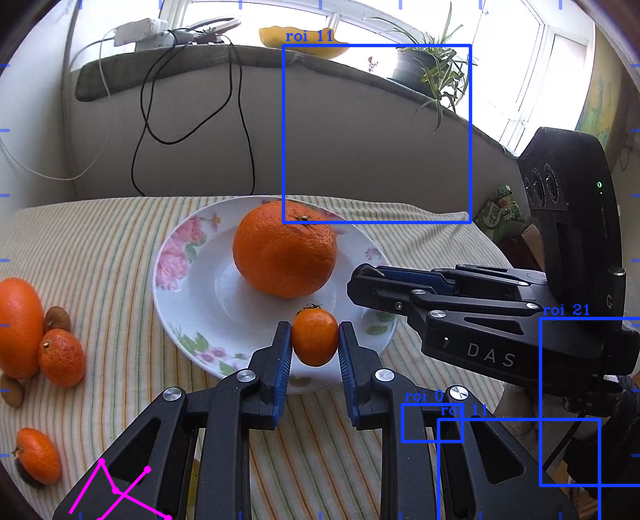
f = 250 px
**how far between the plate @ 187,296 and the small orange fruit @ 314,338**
92 millimeters

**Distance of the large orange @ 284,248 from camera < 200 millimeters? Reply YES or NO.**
YES

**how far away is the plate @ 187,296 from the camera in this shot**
146 millimeters

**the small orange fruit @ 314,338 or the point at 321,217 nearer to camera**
The small orange fruit @ 314,338

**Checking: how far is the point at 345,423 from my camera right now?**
129 millimeters

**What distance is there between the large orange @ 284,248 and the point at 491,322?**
118 millimeters

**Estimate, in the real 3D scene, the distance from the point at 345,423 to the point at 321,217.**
141 millimeters

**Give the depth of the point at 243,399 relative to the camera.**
69 millimeters

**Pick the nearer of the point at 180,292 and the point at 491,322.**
The point at 491,322

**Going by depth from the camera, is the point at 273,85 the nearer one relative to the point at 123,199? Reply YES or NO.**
NO

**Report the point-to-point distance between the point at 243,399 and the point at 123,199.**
281 millimeters

